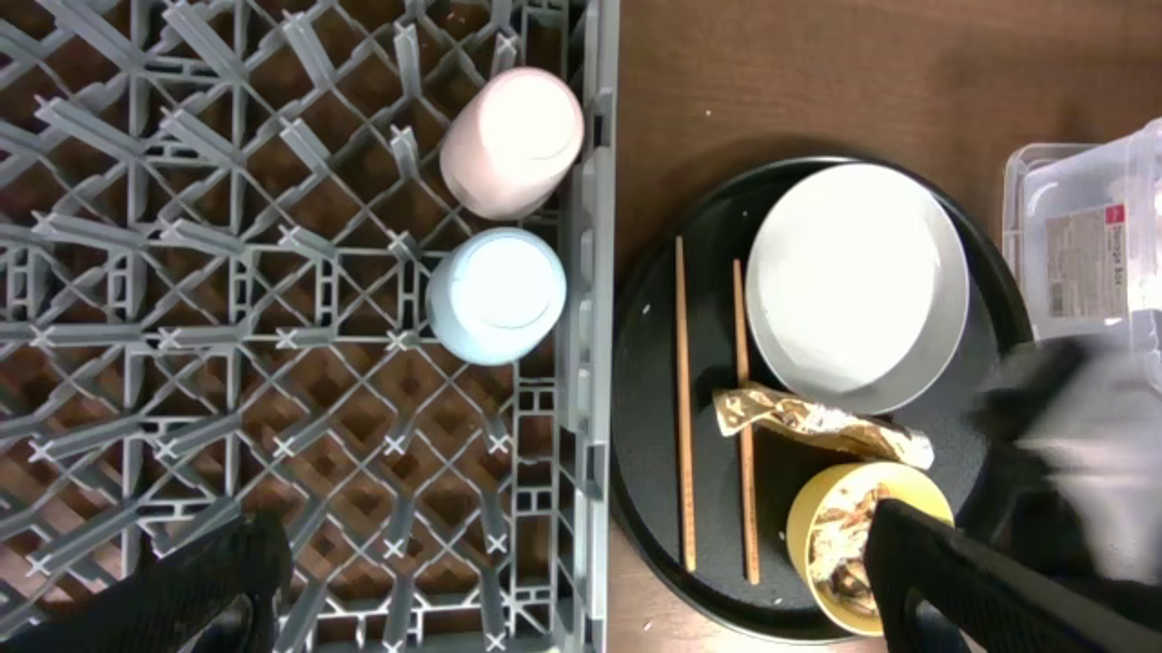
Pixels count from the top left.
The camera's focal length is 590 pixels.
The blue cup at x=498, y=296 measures 7.5 centimetres across.
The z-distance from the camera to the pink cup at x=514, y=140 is 30.0 centimetres.
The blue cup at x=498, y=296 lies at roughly 28.0 centimetres from the camera.
